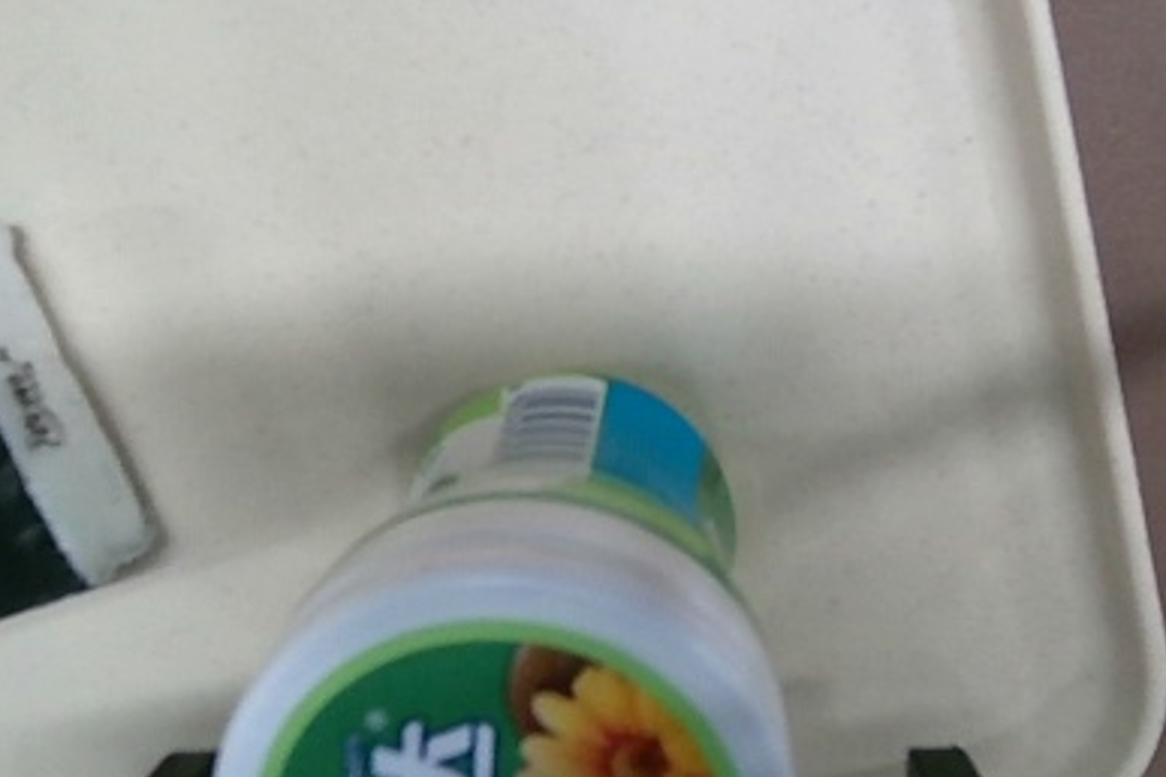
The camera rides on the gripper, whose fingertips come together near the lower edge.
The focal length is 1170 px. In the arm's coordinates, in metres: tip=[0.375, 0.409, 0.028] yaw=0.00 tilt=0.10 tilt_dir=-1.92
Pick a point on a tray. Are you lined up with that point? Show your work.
Tray: pixel (414, 22)
Going straight down, the gripper lands at: (579, 761)
Gap right in the image ≈ -0.025 m
Gap up in the image ≈ 0.098 m
Image right, in the arm's axes = (cos(yaw), sin(yaw)) = (cos(0.00), sin(0.00)) = (1.000, 0.000)
Image up, in the arm's axes = (-sin(yaw), cos(yaw)) = (0.000, 1.000)
Move = gap right × image right + gap up × image up = -0.025 × (1.000, 0.000) + 0.098 × (0.000, 1.000) = (-0.025, 0.098) m
Goal = tip + move = (0.375, 0.409) + (-0.025, 0.098) = (0.350, 0.507) m
Length of the move = √((-0.025)² + 0.098²) = 0.101 m
Lined up (within 0.02 m)? 0.101 ≥ 0.02, so no
